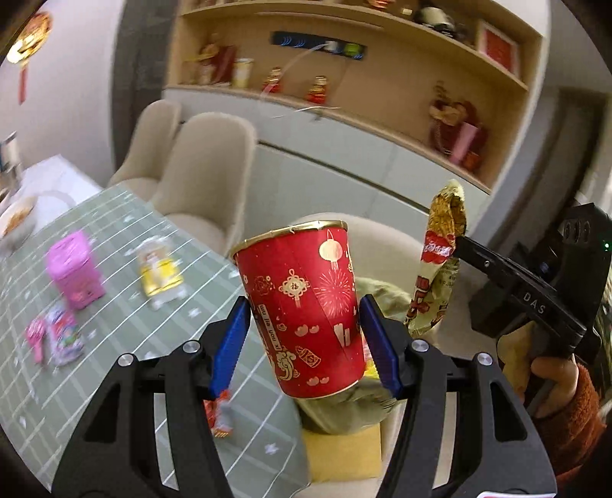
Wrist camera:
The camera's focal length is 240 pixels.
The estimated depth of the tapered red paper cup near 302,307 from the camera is 10cm.
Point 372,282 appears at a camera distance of 40cm.
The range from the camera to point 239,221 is 85cm.
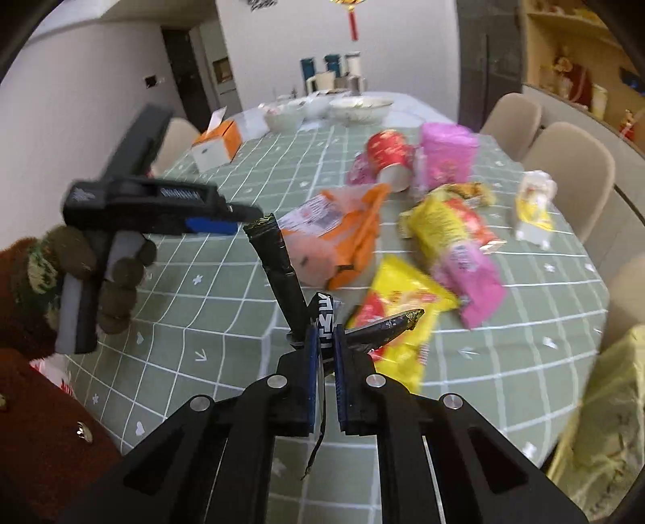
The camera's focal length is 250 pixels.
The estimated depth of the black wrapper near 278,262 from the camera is 12cm.
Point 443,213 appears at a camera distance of 22cm.
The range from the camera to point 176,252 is 32cm.
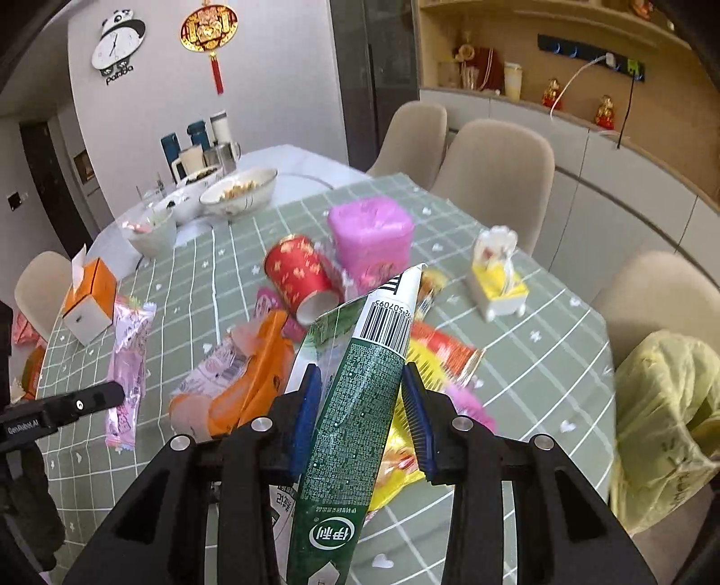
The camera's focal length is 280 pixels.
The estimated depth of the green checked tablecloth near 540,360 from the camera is 24cm.
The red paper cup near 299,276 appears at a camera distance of 28cm.
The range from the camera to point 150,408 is 23cm.
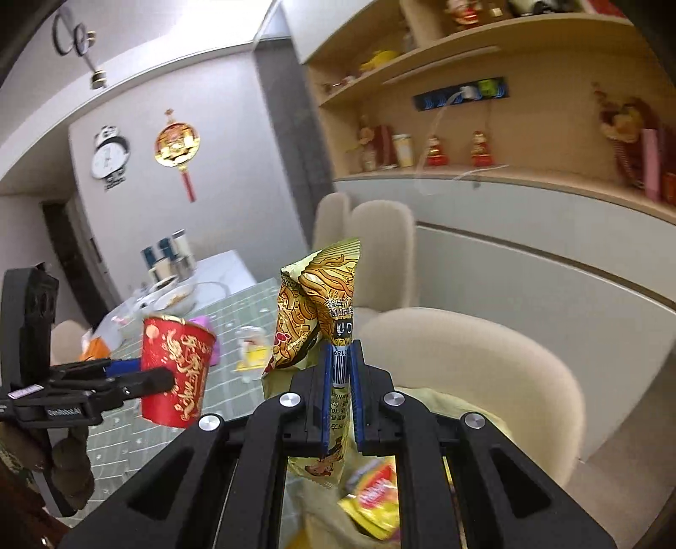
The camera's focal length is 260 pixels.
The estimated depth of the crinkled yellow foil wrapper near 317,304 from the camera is 12cm.
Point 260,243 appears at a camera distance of 224cm.
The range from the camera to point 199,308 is 77cm.
